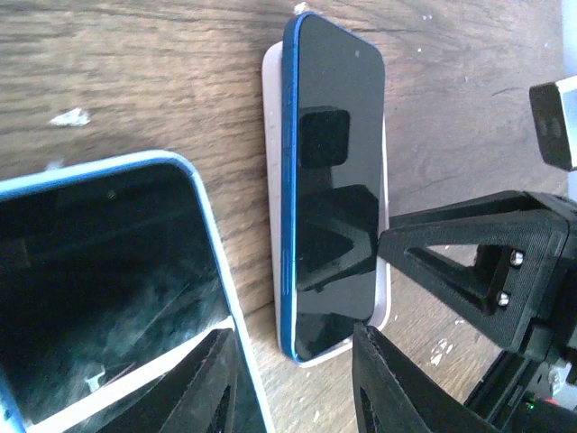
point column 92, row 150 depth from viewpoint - 116 millimeters
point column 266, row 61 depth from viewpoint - 152 millimeters
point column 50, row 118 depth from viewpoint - 109 millimeters
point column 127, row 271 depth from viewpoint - 115 millimeters
